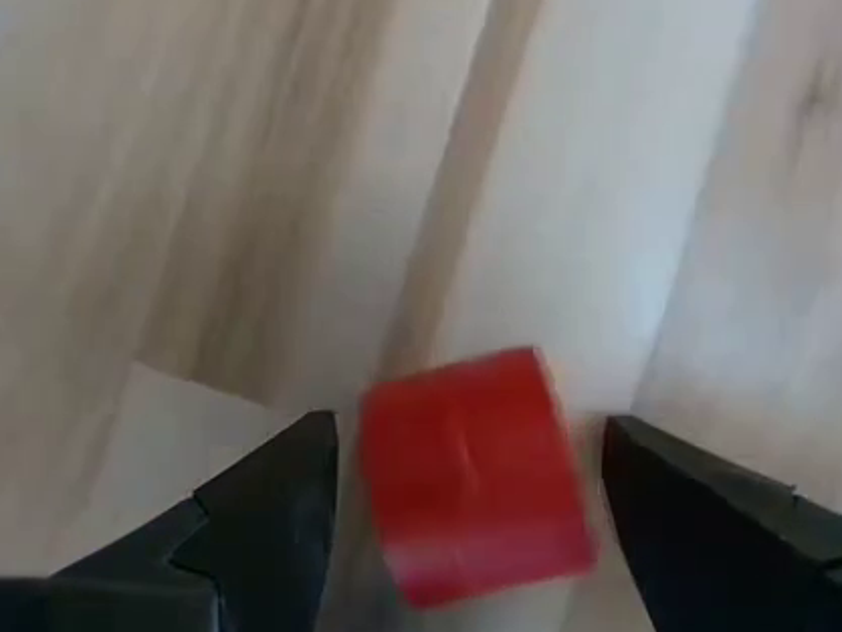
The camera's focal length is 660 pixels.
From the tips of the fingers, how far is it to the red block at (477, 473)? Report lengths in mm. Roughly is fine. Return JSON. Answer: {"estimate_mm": 14}
